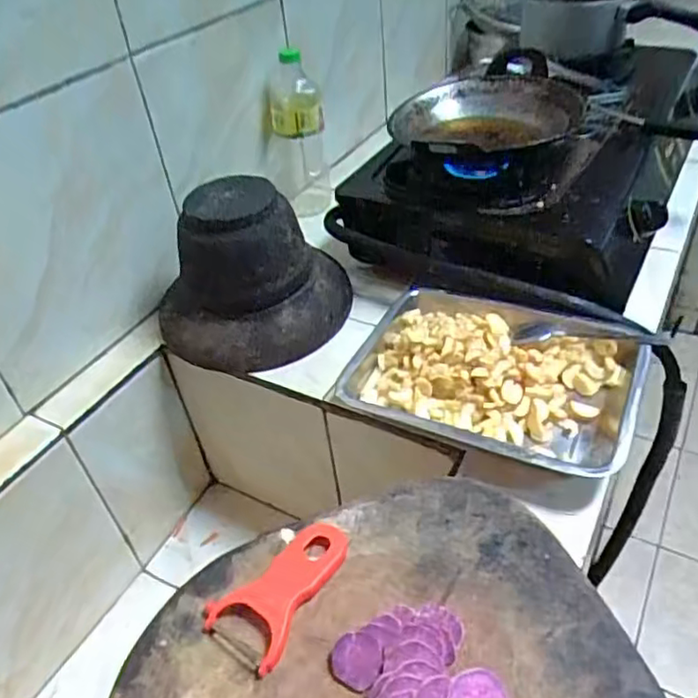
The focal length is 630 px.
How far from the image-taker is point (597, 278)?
2.585 feet

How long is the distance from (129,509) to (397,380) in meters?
0.408

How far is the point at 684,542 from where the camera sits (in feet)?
4.410

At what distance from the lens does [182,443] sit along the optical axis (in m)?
0.868

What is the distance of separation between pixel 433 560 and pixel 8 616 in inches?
20.19

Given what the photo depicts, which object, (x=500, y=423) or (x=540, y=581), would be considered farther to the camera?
(x=500, y=423)

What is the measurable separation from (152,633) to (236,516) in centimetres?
47.8

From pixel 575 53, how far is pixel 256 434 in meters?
0.812

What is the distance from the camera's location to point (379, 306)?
811 millimetres

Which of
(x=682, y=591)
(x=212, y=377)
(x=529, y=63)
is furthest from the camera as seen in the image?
(x=682, y=591)

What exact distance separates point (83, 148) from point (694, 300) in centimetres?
159.1

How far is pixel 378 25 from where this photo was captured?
4.034ft

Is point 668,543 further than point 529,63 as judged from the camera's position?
Yes

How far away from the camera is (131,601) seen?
0.828 m

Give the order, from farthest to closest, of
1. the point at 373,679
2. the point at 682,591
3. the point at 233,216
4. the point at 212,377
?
the point at 682,591 → the point at 212,377 → the point at 233,216 → the point at 373,679

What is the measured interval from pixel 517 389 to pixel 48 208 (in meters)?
0.525

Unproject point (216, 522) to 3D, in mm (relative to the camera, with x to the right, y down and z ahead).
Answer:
(-192, 251, 905)

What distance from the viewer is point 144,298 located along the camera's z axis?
0.793 metres

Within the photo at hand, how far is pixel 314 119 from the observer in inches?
35.01

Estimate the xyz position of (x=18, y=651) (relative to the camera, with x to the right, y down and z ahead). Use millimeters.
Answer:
(-374, 342, 707)

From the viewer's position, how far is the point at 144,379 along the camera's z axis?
75.8 centimetres

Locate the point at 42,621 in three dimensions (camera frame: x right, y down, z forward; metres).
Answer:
(-0.358, 0.319, 0.732)

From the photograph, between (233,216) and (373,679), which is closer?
(373,679)
